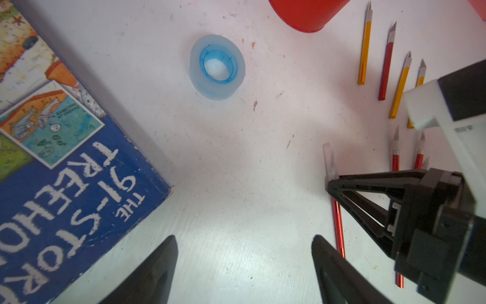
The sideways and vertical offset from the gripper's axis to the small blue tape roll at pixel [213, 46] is 2.7 centimetres left and 9.6 centimetres up.
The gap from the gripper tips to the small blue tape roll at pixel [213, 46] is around 15.1 centimetres.
